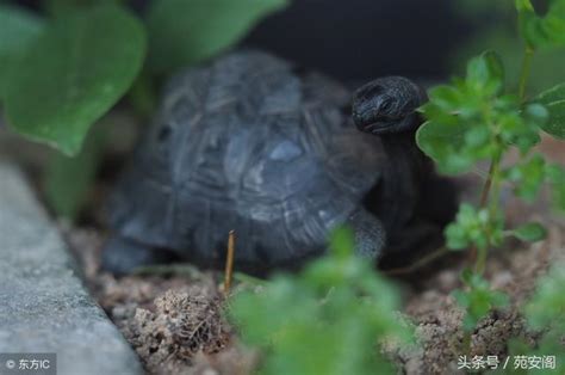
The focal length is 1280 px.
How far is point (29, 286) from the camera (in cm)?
32.4
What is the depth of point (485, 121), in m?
0.280
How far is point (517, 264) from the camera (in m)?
0.357
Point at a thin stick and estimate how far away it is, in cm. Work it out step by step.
Position in the image: (417, 263)
Endpoints: (383, 274), (448, 250)
Size in pixels = √((448 − 383)² + (274 − 250)²) = 69 px
Actual size ≈ 1.9 cm
Distance from the camera = focal length × actual size ÷ size in pixels = 1280 × 1.9 ÷ 69 = 35.2 cm
